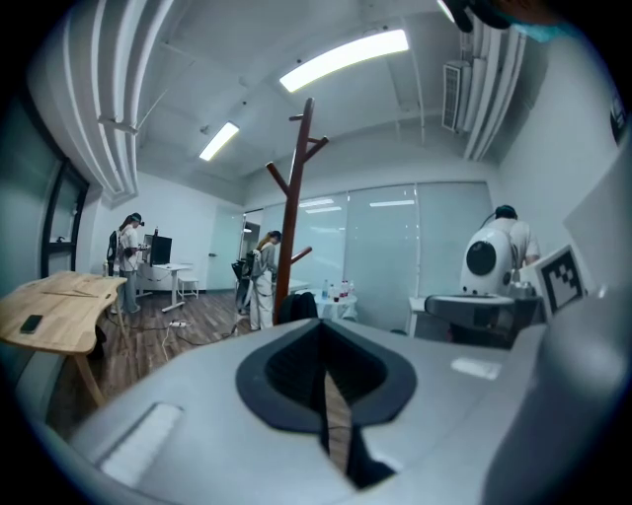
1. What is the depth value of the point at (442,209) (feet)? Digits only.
5.9
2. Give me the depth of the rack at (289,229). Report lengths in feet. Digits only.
1.2
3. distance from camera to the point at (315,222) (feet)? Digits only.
9.6
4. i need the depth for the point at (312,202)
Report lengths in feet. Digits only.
9.9
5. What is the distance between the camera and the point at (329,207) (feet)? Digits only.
9.2
